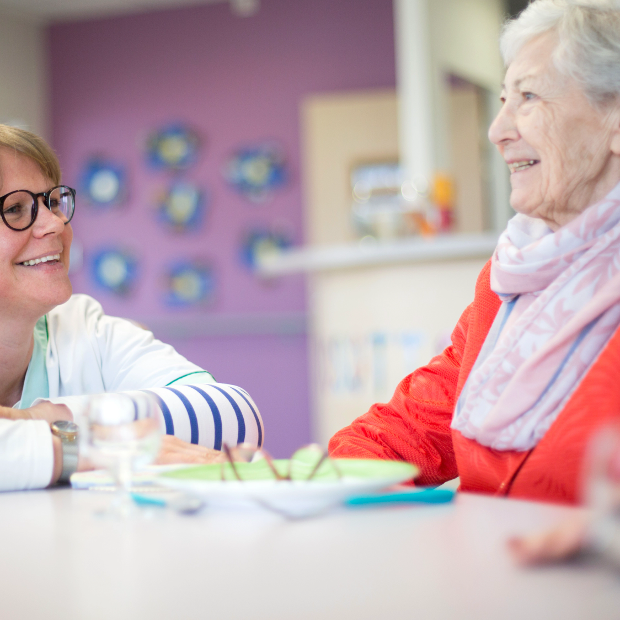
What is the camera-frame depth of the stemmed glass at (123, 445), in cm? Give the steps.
Edges: (123, 393), (123, 513)
True size across the line of sight ≈ 12.7 cm
Size in pixels = 513 - 393 = 120 px
Focal length ≈ 990 px
Distance = focal length · true size / size in pixels = 990 · 12.7 / 120 = 104.8 cm
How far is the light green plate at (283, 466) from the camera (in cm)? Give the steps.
Edges: (167, 471), (418, 472)
True size across the line of sight ≈ 27.9 cm
Size in pixels = √((418 - 167)² + (472 - 471)²) = 251 px
Distance = focal length · true size / size in pixels = 990 · 27.9 / 251 = 110.0 cm
